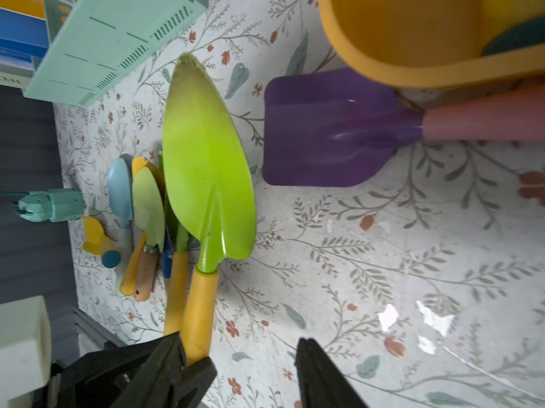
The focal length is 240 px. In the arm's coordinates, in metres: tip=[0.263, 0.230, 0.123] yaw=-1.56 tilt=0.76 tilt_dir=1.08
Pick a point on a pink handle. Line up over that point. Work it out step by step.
Pink handle: at (528, 115)
Going straight down, the gripper lands at: (341, 270)
Error right in the picture ≈ 0.080 m
Error up in the picture ≈ 0.088 m
Picture right, in the arm's axes = (cos(yaw), sin(yaw)) = (cos(-1.56), sin(-1.56)) = (0.011, -1.000)
Picture up, in the arm's axes = (-sin(yaw), cos(yaw)) = (1.000, 0.011)
Move = error right × picture right + error up × picture up = 0.080 × (0.011, -1.000) + 0.088 × (1.000, 0.011) = (0.089, -0.079) m
Target = tip + move = (0.263, 0.230) + (0.089, -0.079) = (0.352, 0.151) m
Length of the move = √(0.089² + (-0.079)²) = 0.119 m
Lined up already (within 0.02 m)? 0.119 ≥ 0.02, so no
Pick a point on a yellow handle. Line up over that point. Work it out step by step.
Yellow handle: at (197, 326)
Going straight down, the gripper lands at: (341, 270)
Error right in the picture ≈ -0.071 m
Error up in the picture ≈ -0.035 m
Picture right, in the arm's axes = (cos(yaw), sin(yaw)) = (cos(-1.56), sin(-1.56)) = (0.011, -1.000)
Picture up, in the arm's axes = (-sin(yaw), cos(yaw)) = (1.000, 0.011)
Move = error right × picture right + error up × picture up = -0.071 × (0.011, -1.000) + (-0.035) × (1.000, 0.011) = (-0.036, 0.071) m
Target = tip + move = (0.263, 0.230) + (-0.036, 0.071) = (0.227, 0.301) m
Length of the move = √((-0.036)² + 0.071²) = 0.080 m
Lined up already (within 0.02 m)? 0.080 ≥ 0.02, so no
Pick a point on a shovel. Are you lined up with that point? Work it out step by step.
Shovel: at (207, 170)
Going straight down, the gripper lands at: (341, 270)
Error right in the picture ≈ -0.054 m
Error up in the picture ≈ 0.067 m
Picture right, in the arm's axes = (cos(yaw), sin(yaw)) = (cos(-1.56), sin(-1.56)) = (0.011, -1.000)
Picture up, in the arm's axes = (-sin(yaw), cos(yaw)) = (1.000, 0.011)
Move = error right × picture right + error up × picture up = -0.054 × (0.011, -1.000) + 0.067 × (1.000, 0.011) = (0.066, 0.055) m
Target = tip + move = (0.263, 0.230) + (0.066, 0.055) = (0.329, 0.285) m
Length of the move = √(0.066² + 0.055²) = 0.086 m
Lined up (within 0.02 m)? 0.086 ≥ 0.02, so no
